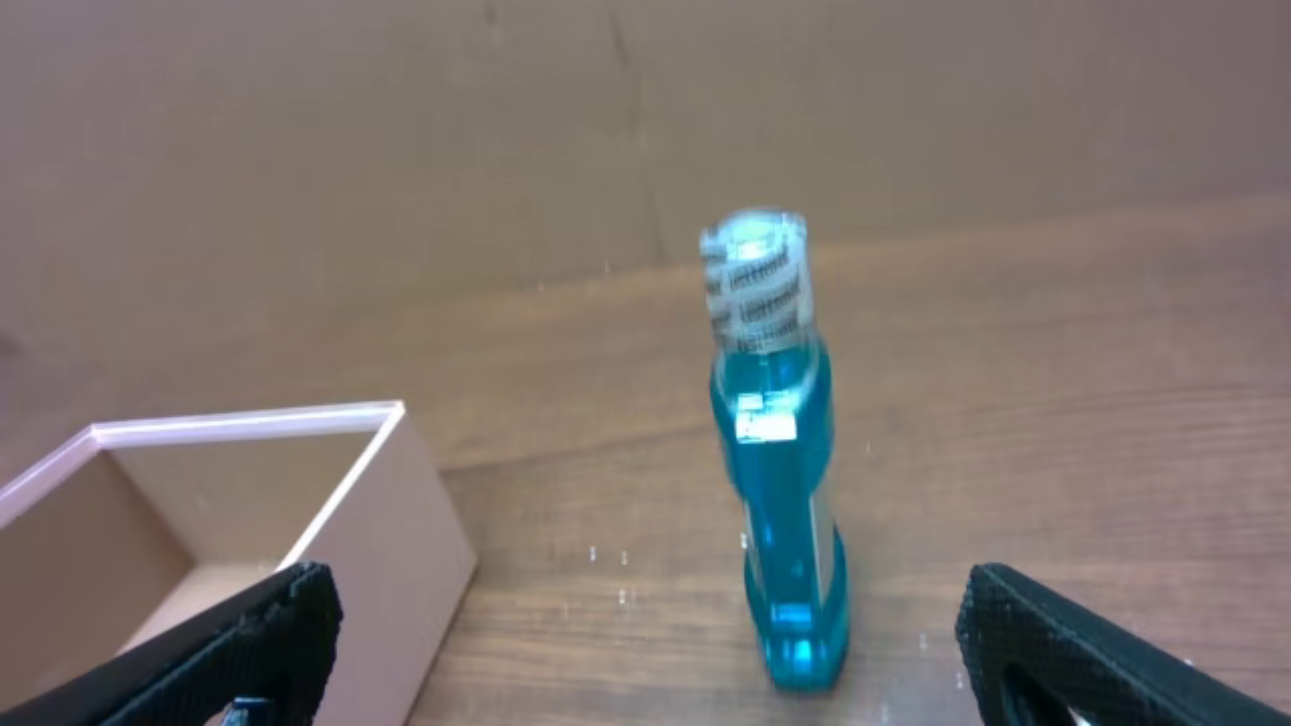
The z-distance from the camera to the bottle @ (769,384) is 18.8 centimeters.
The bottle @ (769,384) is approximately 3.2 centimeters in width.
